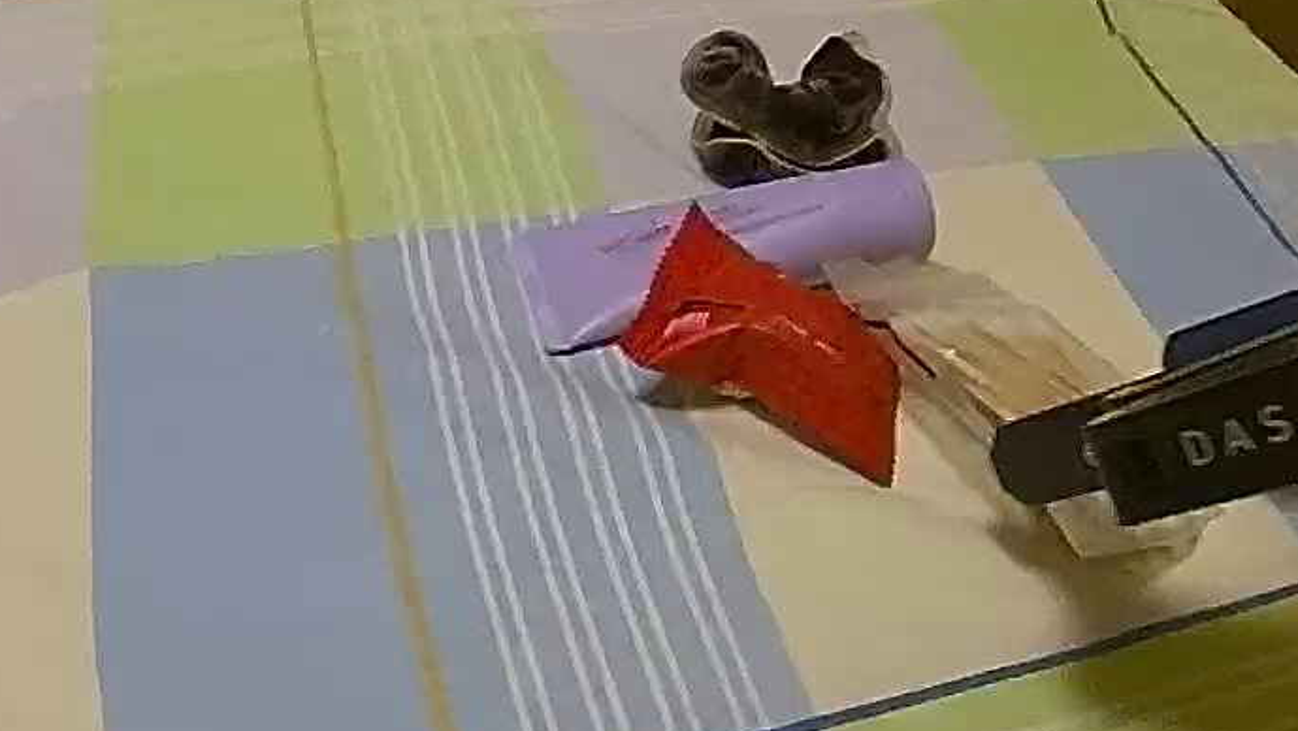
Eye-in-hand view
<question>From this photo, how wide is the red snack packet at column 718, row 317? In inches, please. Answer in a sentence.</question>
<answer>The real-world width of the red snack packet at column 718, row 317 is close to 1.3 inches.</answer>
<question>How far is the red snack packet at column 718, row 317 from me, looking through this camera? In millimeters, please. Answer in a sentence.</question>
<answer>The estimated depth of the red snack packet at column 718, row 317 from the camera is 325 millimeters.</answer>
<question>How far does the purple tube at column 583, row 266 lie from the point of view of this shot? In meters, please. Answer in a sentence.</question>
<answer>Relative to the camera, the purple tube at column 583, row 266 sits at a depth of 0.368 meters.</answer>
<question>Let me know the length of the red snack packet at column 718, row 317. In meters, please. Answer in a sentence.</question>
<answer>The span of the red snack packet at column 718, row 317 along its longest direction is 0.065 meters.</answer>
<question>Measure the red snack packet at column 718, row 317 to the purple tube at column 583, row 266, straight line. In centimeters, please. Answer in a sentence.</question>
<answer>The estimated distance from the purple tube at column 583, row 266 to the red snack packet at column 718, row 317 is 5.5 centimeters.</answer>
